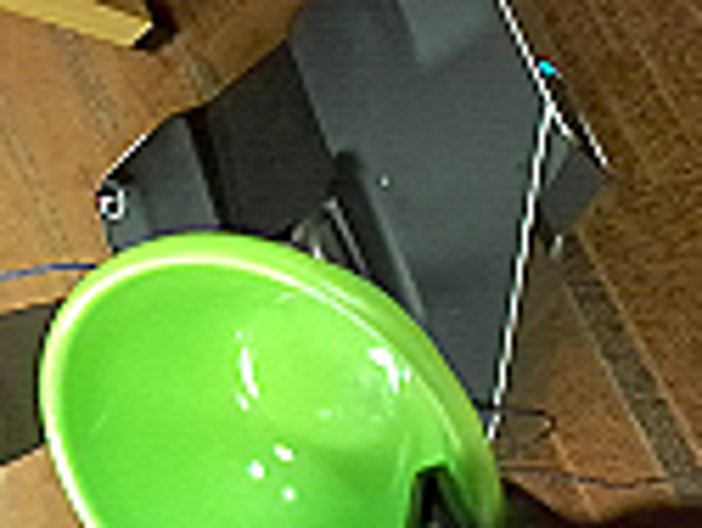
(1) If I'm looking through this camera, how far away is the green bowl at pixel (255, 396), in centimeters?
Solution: 17.9 centimeters
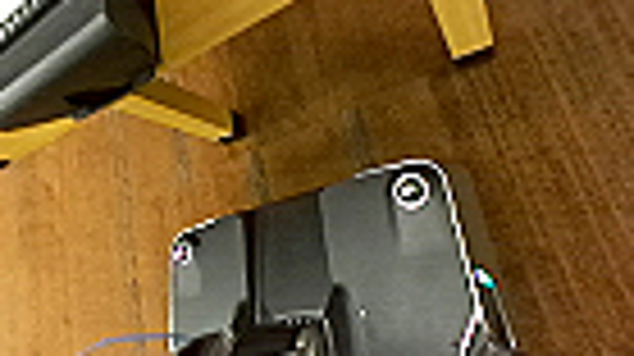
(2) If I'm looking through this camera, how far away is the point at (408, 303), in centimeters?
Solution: 64.3 centimeters
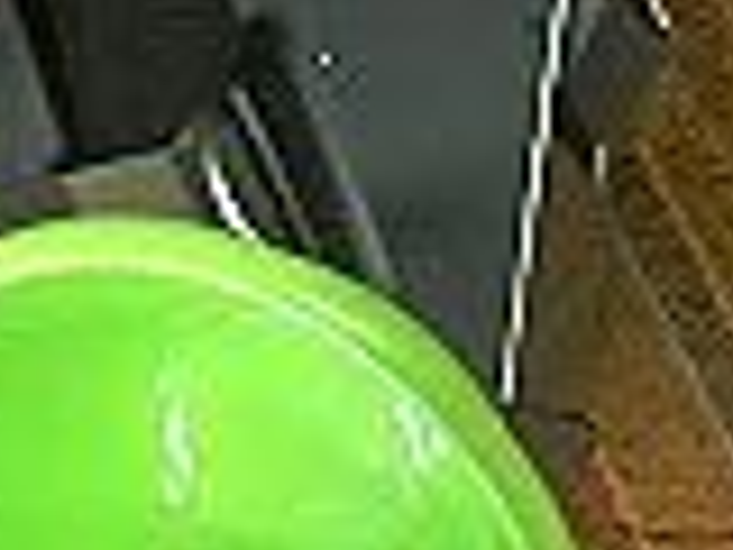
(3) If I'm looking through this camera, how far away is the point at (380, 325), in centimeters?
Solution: 13.4 centimeters
